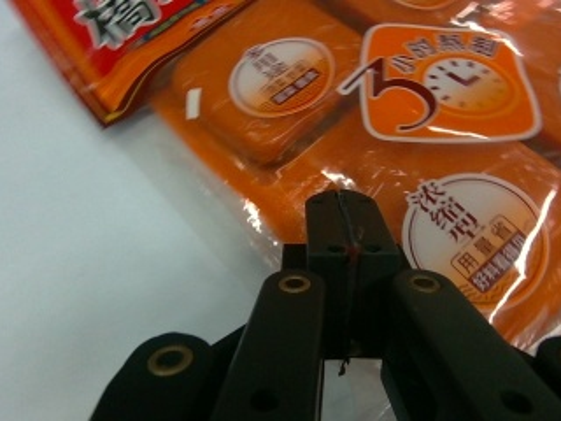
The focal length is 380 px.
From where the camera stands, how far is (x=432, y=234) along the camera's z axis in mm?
96

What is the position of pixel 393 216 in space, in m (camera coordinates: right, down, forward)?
(0.030, 0.002, 0.098)

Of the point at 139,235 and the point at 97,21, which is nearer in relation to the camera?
the point at 139,235

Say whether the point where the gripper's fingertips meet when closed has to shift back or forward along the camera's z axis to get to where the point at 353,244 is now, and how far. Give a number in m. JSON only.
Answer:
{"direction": "back", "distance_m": 0.036}

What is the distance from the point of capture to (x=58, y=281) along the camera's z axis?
13.5 cm

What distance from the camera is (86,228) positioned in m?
0.14

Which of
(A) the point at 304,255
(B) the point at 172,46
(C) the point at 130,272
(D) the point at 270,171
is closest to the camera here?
(A) the point at 304,255

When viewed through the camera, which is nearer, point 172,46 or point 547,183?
point 547,183

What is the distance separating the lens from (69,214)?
0.15 meters

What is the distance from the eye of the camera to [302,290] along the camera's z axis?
0.07 meters

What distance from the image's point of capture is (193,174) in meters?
0.14

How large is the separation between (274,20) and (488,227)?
4.16 inches

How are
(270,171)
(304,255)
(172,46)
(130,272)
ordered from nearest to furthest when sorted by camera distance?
1. (304,255)
2. (270,171)
3. (130,272)
4. (172,46)

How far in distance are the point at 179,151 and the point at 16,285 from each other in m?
0.07

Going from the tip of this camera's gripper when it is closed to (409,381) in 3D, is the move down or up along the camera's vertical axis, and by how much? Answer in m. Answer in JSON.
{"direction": "down", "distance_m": 0.022}

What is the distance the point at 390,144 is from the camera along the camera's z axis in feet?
0.35

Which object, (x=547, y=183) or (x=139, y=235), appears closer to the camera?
(x=547, y=183)

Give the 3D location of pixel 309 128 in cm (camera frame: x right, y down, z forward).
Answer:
(0.9, -2.4, 11.4)

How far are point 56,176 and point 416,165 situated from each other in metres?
0.14

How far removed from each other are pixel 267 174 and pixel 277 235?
0.02 metres

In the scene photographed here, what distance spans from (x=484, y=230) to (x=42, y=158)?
16.3 cm

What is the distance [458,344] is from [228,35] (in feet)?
0.42

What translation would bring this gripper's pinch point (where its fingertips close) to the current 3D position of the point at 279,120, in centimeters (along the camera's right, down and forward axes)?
(-1.6, -3.5, 0.3)

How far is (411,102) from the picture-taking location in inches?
4.47

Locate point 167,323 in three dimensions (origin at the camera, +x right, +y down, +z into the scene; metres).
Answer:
(-0.036, 0.036, 0.124)

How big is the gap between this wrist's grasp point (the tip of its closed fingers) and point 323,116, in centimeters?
3.6

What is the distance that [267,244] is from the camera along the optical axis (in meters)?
0.10
